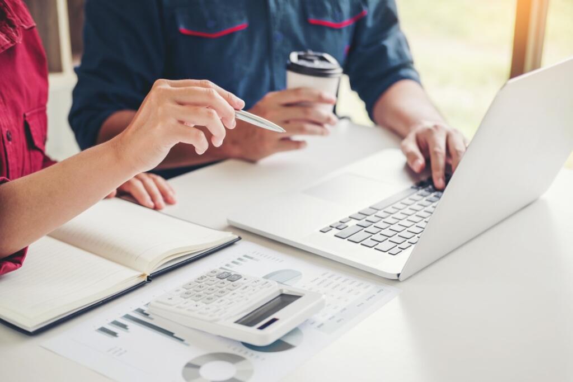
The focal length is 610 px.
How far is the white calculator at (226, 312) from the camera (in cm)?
66.3
